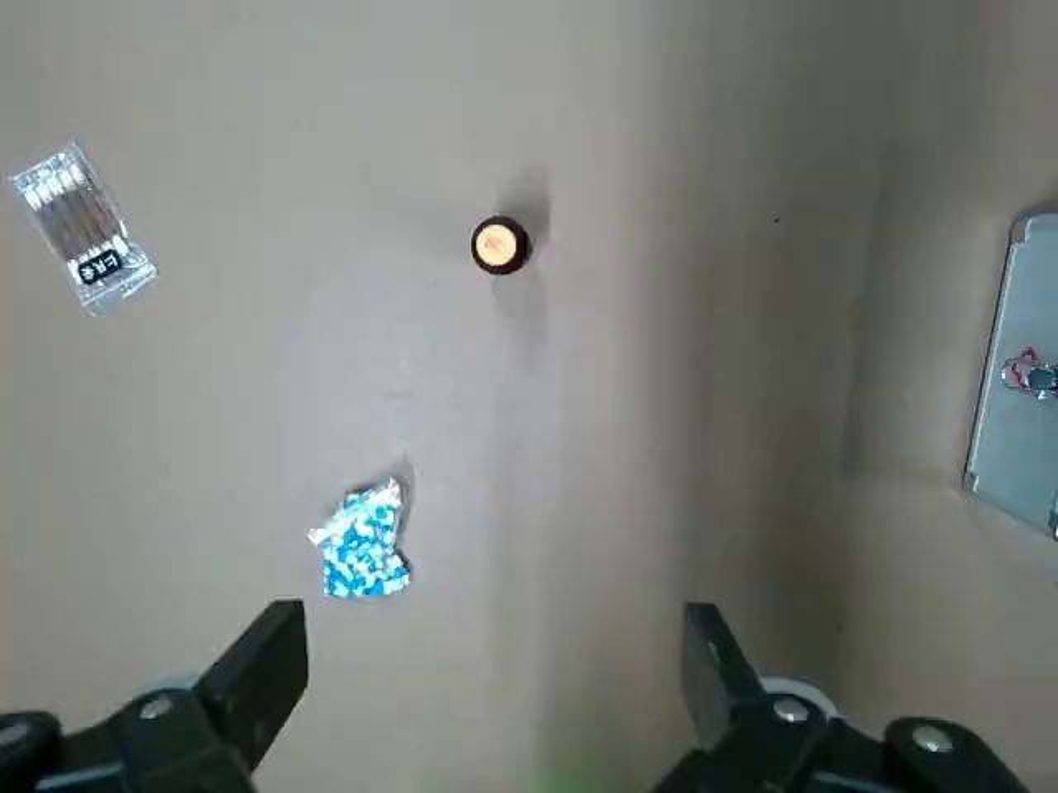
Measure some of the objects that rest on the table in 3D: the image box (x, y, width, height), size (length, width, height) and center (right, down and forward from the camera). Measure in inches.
blue white plastic packet: [307, 477, 103, 121]; [4.6, 3.5, 0.9]; [-6.4, 5.4, 24.3] in

